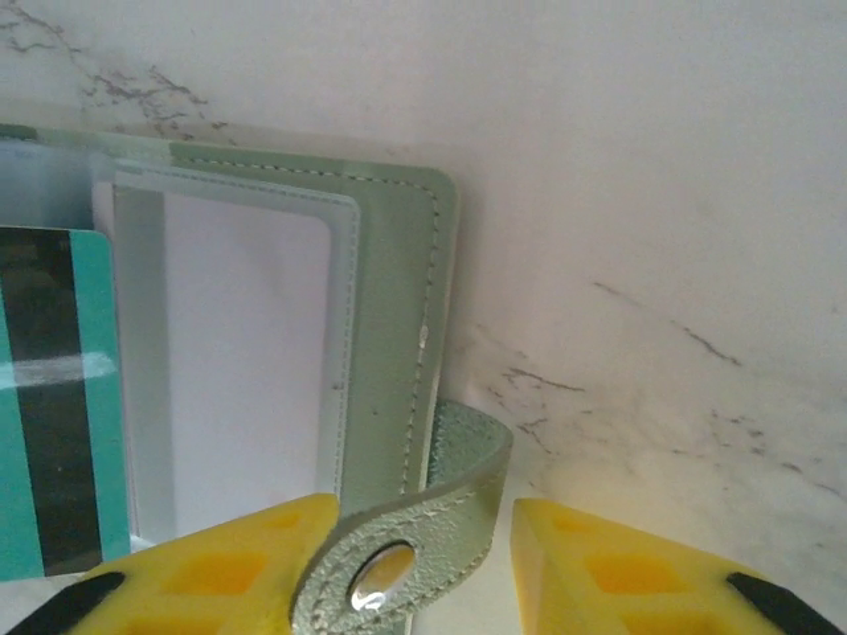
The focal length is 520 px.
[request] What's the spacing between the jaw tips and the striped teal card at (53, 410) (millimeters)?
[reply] Something like 85 millimeters.
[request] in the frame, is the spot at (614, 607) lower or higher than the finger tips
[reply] In the frame, the spot at (614, 607) appears lower than the finger tips.
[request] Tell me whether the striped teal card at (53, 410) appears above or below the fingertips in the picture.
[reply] In the picture, the striped teal card at (53, 410) is above the fingertips.
